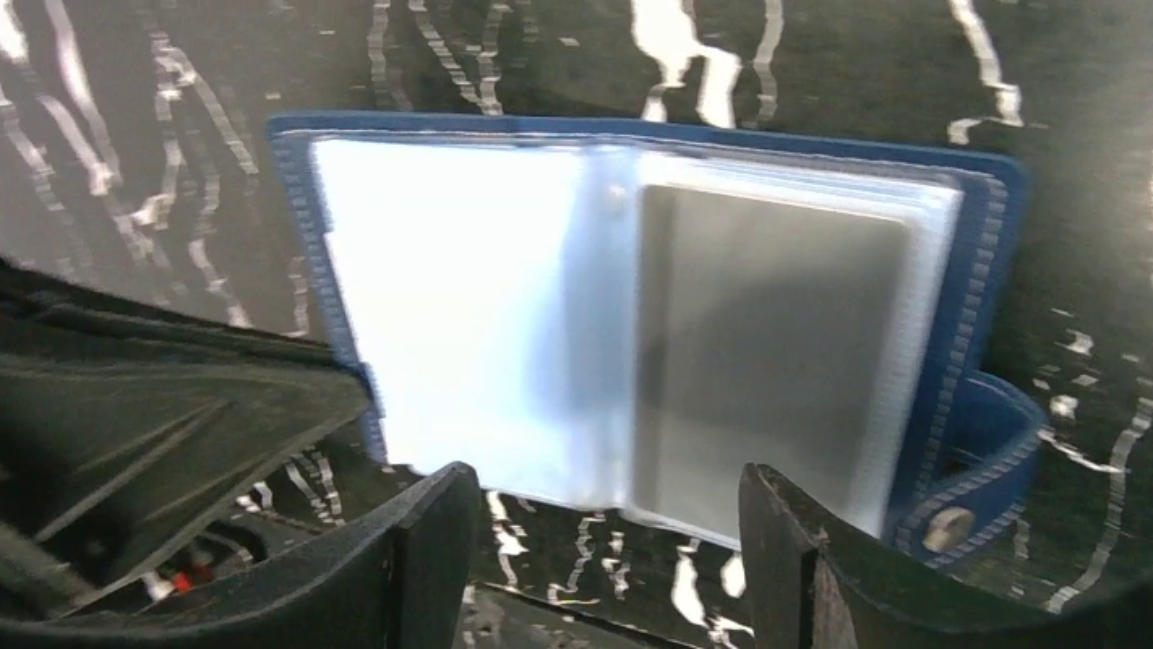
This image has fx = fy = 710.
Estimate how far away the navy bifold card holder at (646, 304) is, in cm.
16.7
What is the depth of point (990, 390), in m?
0.14
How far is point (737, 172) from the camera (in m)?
0.13
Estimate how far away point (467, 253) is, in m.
0.16
